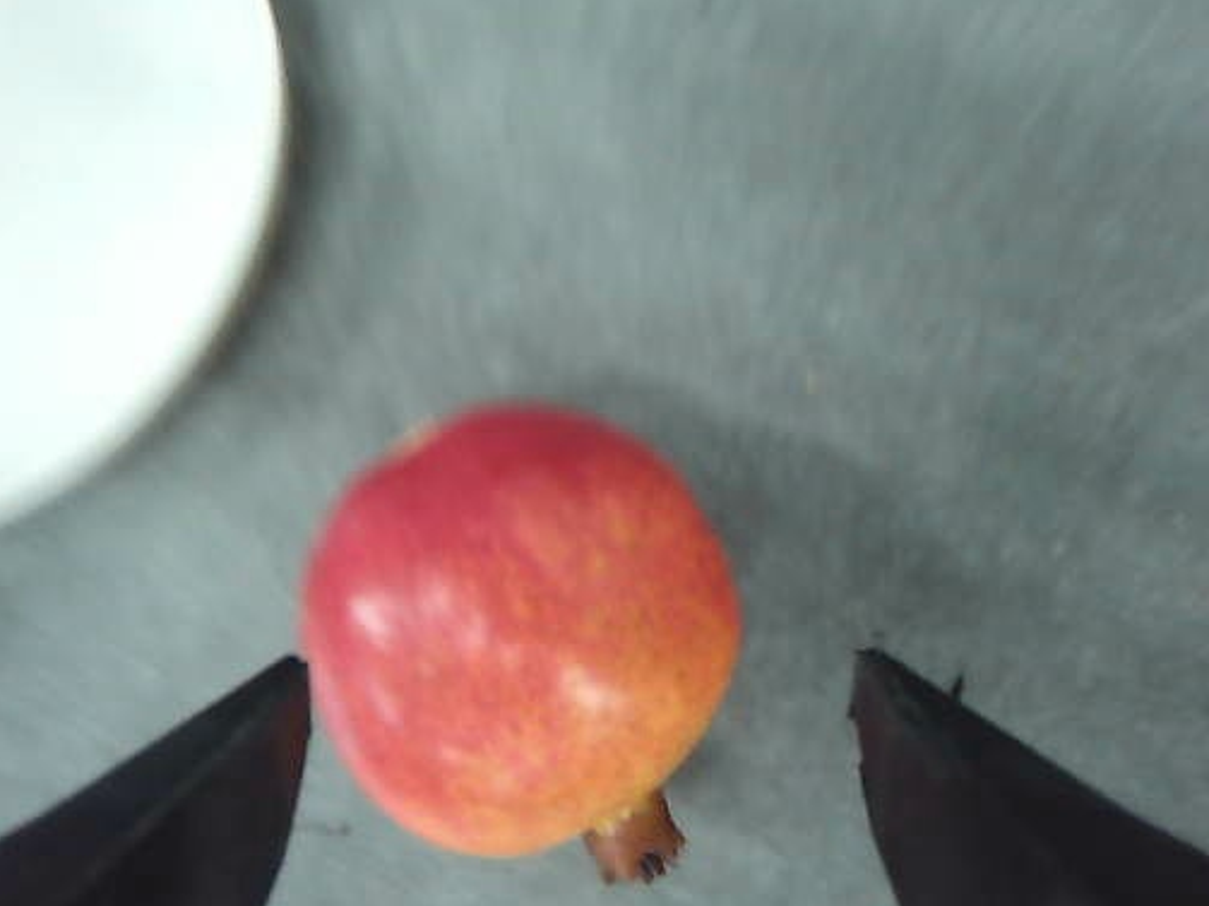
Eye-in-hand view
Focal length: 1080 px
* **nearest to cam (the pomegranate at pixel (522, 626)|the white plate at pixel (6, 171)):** The pomegranate.
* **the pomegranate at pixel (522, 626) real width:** 73 mm.
